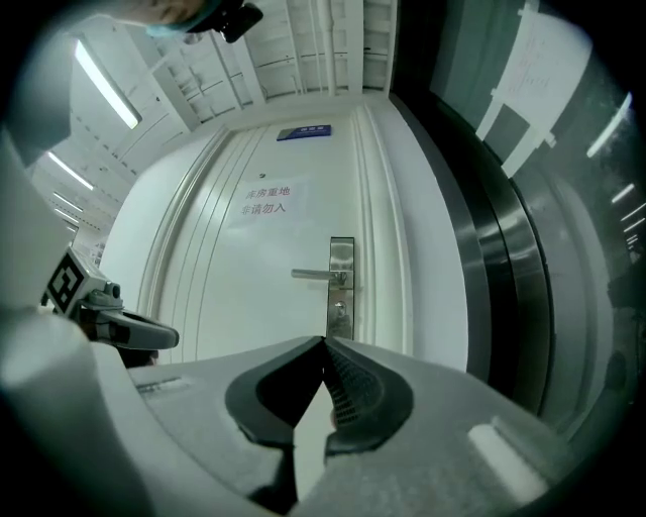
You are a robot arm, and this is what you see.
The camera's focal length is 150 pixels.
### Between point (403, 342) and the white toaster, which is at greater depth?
Not visible.

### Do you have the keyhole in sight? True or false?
True.

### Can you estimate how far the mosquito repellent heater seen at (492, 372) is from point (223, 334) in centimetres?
Not in the image.

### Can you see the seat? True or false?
False.

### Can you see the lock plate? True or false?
True.

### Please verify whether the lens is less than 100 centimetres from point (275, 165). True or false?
True.

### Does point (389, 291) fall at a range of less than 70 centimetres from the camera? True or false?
True.

